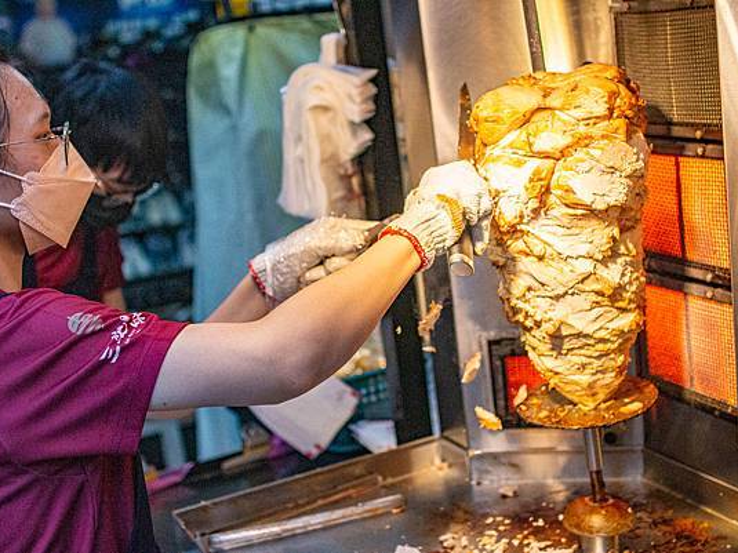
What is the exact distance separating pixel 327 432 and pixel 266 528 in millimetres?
782

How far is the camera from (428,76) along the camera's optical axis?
3.20 m

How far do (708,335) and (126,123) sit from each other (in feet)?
6.35

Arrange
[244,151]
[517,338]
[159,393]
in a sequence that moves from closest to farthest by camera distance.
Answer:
[159,393]
[517,338]
[244,151]

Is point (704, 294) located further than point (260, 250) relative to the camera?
No

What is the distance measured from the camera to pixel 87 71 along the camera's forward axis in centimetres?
358

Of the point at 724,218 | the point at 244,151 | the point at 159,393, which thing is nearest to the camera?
the point at 159,393

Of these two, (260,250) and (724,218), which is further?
(260,250)

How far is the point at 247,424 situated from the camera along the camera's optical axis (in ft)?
13.2

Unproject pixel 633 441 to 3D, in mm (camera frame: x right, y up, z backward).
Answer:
(759, -474, -3193)

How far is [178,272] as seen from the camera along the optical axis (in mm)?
3886

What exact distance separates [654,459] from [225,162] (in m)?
1.74

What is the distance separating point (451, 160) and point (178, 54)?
3.76 feet

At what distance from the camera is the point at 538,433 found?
10.7 ft

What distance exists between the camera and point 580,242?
2.46 metres

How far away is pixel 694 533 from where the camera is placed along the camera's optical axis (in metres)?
2.85

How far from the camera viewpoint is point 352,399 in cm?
396

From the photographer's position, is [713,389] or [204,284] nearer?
[713,389]

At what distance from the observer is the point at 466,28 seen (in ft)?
10.1

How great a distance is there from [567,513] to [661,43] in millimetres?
1200

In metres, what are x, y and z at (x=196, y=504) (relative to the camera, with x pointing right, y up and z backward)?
(-0.55, -0.73, -3.60)

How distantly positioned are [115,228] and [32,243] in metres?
1.39

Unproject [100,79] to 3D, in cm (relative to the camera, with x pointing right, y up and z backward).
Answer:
(-86, 63, -358)
